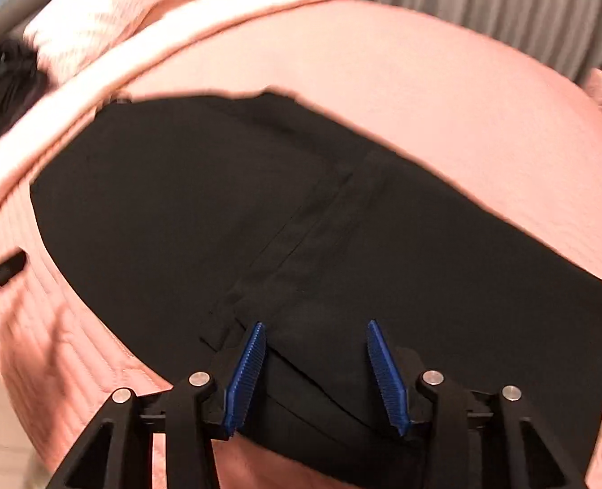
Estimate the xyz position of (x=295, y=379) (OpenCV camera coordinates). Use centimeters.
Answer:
(-0.3, 6.3, 11.8)

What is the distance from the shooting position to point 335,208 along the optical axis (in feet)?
0.542

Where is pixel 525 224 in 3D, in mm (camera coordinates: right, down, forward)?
(183, -19, 171)

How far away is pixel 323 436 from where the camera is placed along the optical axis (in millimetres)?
103

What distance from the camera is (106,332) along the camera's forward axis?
0.145 metres

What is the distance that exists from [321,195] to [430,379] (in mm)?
127

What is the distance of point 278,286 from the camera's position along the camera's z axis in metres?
0.141

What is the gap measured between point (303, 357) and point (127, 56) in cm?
61.6

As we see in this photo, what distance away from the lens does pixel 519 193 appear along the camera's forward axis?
0.624 feet

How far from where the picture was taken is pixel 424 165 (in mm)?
203

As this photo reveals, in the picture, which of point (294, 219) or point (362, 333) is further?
point (294, 219)

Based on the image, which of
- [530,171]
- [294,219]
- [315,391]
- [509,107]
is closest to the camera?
[315,391]

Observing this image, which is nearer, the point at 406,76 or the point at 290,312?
the point at 290,312

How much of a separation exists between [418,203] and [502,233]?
0.071 m

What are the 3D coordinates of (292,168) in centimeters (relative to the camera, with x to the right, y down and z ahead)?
(-0.6, -5.3, 18.8)

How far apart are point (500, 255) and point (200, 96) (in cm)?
31.0

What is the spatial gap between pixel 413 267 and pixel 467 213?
70 mm

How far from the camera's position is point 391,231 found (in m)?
0.157

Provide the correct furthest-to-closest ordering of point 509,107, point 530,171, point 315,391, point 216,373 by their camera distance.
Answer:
1. point 509,107
2. point 530,171
3. point 315,391
4. point 216,373

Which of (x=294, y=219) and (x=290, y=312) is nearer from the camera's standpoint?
(x=290, y=312)

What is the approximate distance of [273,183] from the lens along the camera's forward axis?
0.180 meters

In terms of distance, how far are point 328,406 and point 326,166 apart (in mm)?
147

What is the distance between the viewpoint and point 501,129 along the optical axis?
250mm
